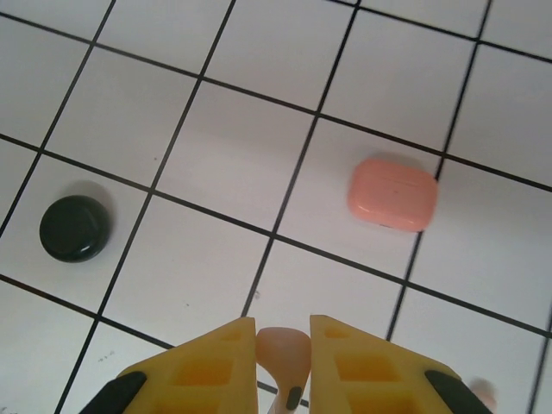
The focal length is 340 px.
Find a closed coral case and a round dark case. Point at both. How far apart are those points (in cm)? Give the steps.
Closed coral case: at (392, 192), depth ≈ 23.2 cm
Round dark case: at (75, 227), depth ≈ 24.1 cm
Difference in the image plane ≈ 22.4 cm
Depth difference = 24.1 − 23.2 = 0.9 cm
Distance = √(difference in the image plane² + depth difference²) = √(22.4² + 0.9²) = 22.4 cm
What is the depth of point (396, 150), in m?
0.257
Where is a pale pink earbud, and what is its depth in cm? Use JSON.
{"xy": [283, 354], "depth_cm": 9.1}
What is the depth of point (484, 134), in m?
0.255
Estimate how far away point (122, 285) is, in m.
0.250
